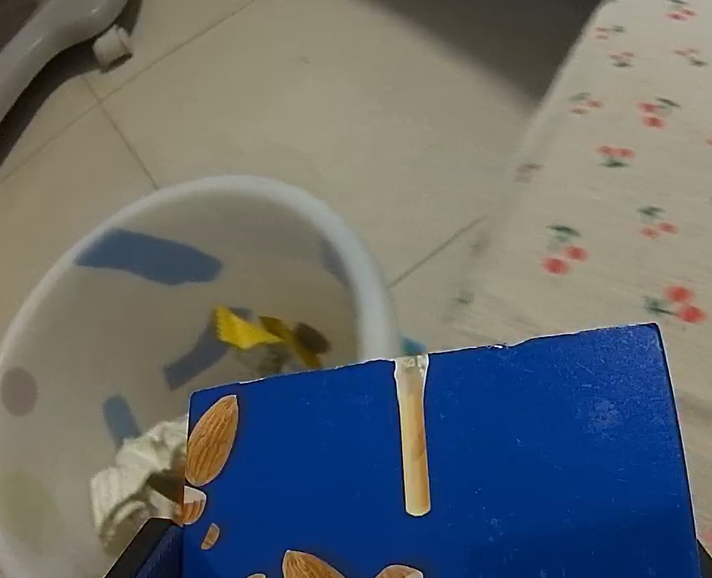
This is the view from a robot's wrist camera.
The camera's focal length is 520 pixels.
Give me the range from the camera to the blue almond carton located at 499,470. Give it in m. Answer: Roughly 0.082 m from the viewpoint.
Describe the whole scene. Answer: A blue box with pictures of almonds on it is held in front of the camera, above a whitish round bin with some crumpled white and yellow trash inside. The bin stands on a light tiled floor. To the right is a pale cloth with a red cherry pattern.
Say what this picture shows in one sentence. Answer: A gripper holds a blue box printed with almonds over an open trash bin on a tiled floor, next to a cherry-patterned cloth.
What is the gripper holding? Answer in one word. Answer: Box
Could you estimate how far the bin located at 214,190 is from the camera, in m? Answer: Estimated at 0.228 m.
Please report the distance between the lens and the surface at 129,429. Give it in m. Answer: Roughly 0.301 m from the viewpoint.
